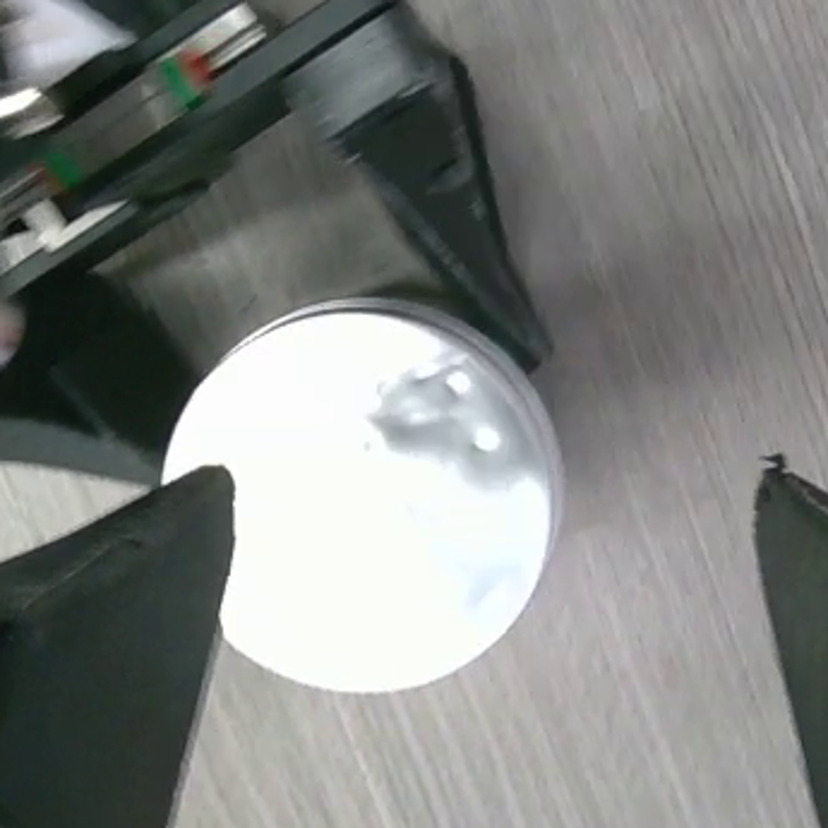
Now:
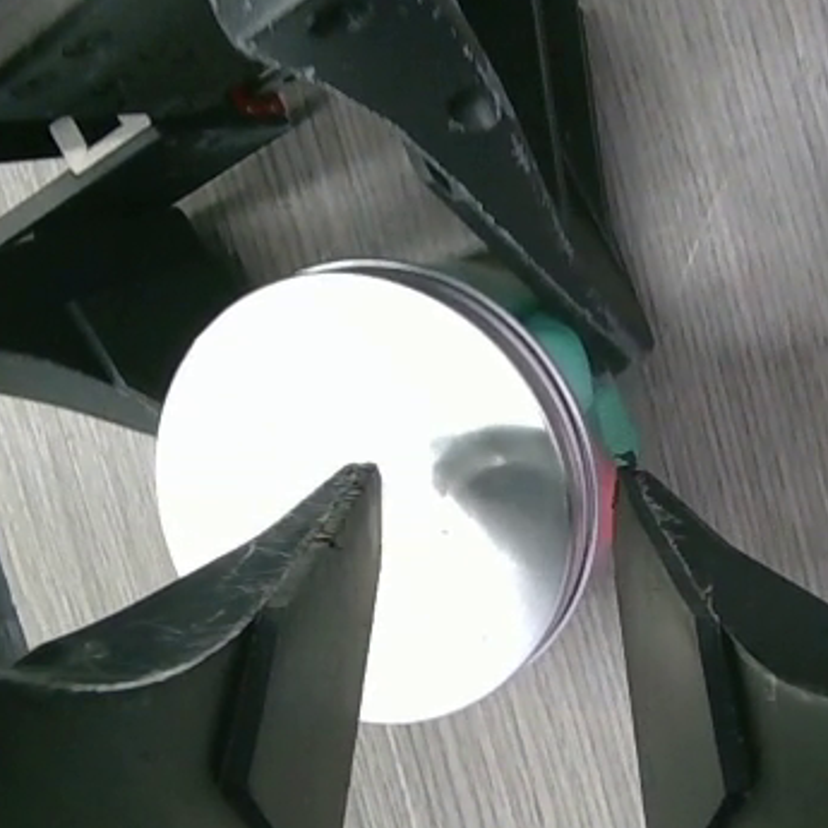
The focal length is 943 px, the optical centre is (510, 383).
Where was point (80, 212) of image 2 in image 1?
[39, 285]
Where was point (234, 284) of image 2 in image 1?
[161, 337]
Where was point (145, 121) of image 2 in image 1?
[123, 198]
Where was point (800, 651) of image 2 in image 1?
on the gripper
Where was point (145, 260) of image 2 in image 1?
[89, 323]
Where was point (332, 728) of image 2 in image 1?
on the gripper
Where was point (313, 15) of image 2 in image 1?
[376, 120]
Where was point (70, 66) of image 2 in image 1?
[144, 164]
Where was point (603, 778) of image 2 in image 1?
[543, 719]
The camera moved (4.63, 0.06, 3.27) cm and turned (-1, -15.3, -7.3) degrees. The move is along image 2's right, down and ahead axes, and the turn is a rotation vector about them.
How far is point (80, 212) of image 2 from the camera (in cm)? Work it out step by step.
In image 1: (39, 285)
Lens distortion: small
With the camera's turn undone = (39, 285) rotated by (1, 15.3, 7.3) degrees = (337, 239)
Disparity in x = 337 - 80 = 257 px
Pixels from centre = 337 - 510 = -173 px
Depth = (focal length * move right - pixels from centre * move ahead) / disparity = (943 * 4.63 - (-173) * 3.27) / 257 = (4366.09 - (-565.71)) / 257 = 4931.8 / 257 = 19.2 cm
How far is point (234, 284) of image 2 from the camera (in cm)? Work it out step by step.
In image 1: (161, 337)
Lens distortion: small
With the camera's turn undone = (161, 337) rotated by (1, 15.3, 7.3) degrees = (435, 298)
Disparity in x = 435 - 234 = 201 px
Pixels from centre = 435 - 510 = -75 px
Depth = (focal length * move right - pixels from centre * move ahead) / disparity = (943 * 4.63 - (-75) * 3.27) / 201 = (4366.09 - (-245.25)) / 201 = 4611.34 / 201 = 22.9 cm
